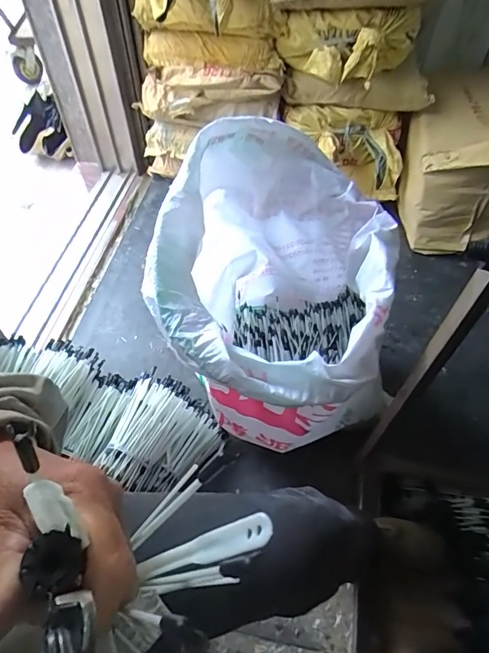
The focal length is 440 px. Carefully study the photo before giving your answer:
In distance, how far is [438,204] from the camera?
132.8cm

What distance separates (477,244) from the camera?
1.000 ft

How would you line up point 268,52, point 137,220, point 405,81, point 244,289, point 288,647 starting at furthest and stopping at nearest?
1. point 137,220
2. point 268,52
3. point 405,81
4. point 244,289
5. point 288,647

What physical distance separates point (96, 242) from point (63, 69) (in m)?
0.58

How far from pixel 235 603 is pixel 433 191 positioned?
1254 mm

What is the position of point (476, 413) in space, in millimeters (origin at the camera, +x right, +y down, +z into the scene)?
(583, 218, 1106)

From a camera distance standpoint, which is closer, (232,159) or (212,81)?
(232,159)

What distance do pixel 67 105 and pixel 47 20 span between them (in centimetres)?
29.2

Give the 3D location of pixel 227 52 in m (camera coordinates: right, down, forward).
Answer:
(-0.050, -0.824, 1.323)

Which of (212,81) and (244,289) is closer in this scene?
(244,289)

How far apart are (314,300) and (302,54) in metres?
0.72

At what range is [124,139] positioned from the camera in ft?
5.51

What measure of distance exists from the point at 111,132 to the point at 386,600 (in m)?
1.68

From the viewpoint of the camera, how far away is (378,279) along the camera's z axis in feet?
2.00

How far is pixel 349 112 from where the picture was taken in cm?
140.4

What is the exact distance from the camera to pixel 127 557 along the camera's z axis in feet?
0.59

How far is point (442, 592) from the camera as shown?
30.51 inches

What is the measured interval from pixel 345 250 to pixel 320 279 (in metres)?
0.16

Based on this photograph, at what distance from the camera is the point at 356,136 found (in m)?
1.44

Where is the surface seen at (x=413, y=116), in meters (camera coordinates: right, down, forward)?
(0.523, -0.650, 1.360)

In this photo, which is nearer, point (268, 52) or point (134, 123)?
point (268, 52)

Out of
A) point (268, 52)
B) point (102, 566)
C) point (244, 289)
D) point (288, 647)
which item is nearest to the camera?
point (102, 566)

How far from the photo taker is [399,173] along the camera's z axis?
4.621ft
